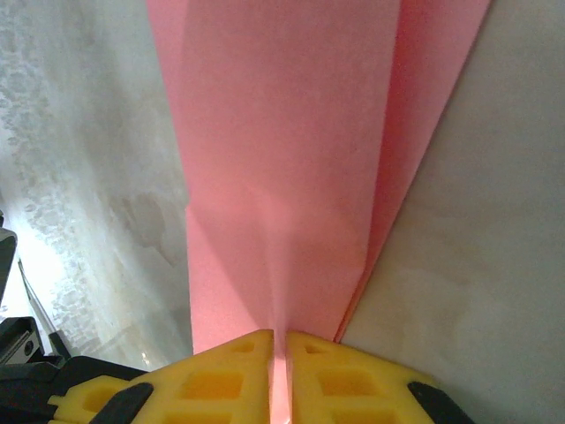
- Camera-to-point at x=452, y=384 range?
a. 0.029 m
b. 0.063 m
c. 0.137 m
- b
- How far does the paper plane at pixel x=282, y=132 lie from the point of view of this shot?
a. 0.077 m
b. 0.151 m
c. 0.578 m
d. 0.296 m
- a
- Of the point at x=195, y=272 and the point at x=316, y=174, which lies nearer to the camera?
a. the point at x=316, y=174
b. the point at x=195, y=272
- a
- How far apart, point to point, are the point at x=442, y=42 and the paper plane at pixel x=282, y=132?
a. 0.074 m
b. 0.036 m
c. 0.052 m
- b
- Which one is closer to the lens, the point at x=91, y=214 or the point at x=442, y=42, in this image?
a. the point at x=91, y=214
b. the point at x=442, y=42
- b
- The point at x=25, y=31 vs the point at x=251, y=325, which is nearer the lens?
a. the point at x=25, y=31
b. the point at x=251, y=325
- b
